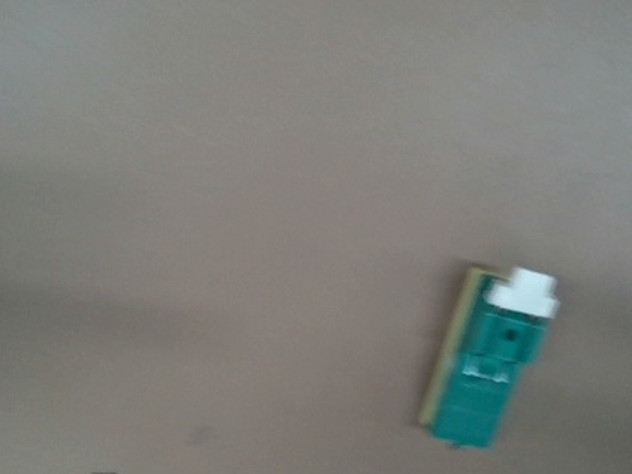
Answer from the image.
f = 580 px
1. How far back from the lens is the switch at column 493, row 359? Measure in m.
Looks like 0.36 m.
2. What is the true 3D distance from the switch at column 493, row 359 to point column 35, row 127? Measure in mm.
That's roughly 328 mm.
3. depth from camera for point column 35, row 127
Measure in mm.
378 mm.
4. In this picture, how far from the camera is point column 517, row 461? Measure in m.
It's about 0.42 m away.
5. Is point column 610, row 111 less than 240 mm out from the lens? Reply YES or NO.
NO
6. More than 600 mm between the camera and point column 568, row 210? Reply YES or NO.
NO
